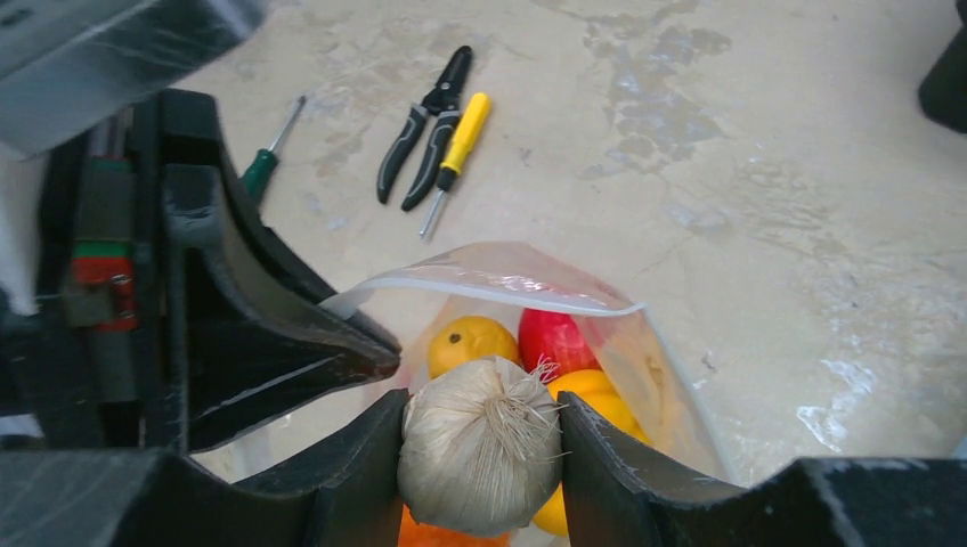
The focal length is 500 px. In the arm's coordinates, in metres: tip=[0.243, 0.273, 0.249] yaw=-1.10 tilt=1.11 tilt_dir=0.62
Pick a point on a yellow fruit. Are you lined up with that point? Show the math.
Yellow fruit: pixel (474, 336)
Going straight down, the gripper lands at: (484, 401)
Error right in the picture ≈ -0.048 m
Error up in the picture ≈ 0.054 m
Picture right, in the arm's axes = (cos(yaw), sin(yaw)) = (cos(-1.10), sin(-1.10)) = (0.454, -0.891)
Picture up, in the arm's axes = (-sin(yaw), cos(yaw)) = (0.891, 0.454)
Move = error right × picture right + error up × picture up = -0.048 × (0.454, -0.891) + 0.054 × (0.891, 0.454) = (0.026, 0.067) m
Goal = tip + move = (0.243, 0.273) + (0.026, 0.067) = (0.269, 0.340) m
Distance to move = √(0.026² + 0.067²) = 0.072 m
Lined up (within 0.02 m)? 0.072 ≥ 0.02, so no
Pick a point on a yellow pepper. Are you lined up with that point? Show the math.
Yellow pepper: pixel (585, 382)
Going straight down, the gripper lands at: (484, 401)
Error right in the picture ≈ 0.015 m
Error up in the picture ≈ 0.025 m
Picture right, in the arm's axes = (cos(yaw), sin(yaw)) = (cos(-1.10), sin(-1.10)) = (0.454, -0.891)
Picture up, in the arm's axes = (-sin(yaw), cos(yaw)) = (0.891, 0.454)
Move = error right × picture right + error up × picture up = 0.015 × (0.454, -0.891) + 0.025 × (0.891, 0.454) = (0.029, -0.002) m
Goal = tip + move = (0.243, 0.273) + (0.029, -0.002) = (0.272, 0.271) m
Distance to move = √(0.029² + (-0.002)²) = 0.029 m
Lined up (within 0.02 m)? 0.029 ≥ 0.02, so no
